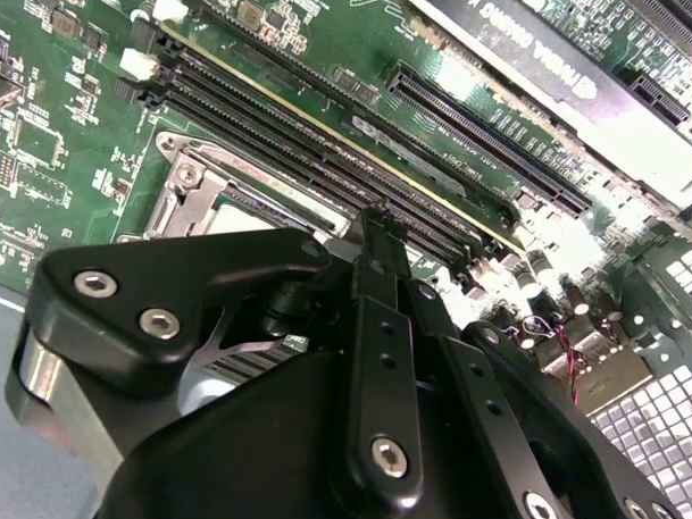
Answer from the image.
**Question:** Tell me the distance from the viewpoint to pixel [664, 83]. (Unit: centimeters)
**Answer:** Maybe 15cm.

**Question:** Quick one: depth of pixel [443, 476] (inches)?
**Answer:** About 3in.

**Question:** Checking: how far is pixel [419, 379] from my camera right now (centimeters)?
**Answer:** Maybe 10cm.

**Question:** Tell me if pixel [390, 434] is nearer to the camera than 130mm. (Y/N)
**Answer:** Y

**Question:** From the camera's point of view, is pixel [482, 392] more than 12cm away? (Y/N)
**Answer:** N

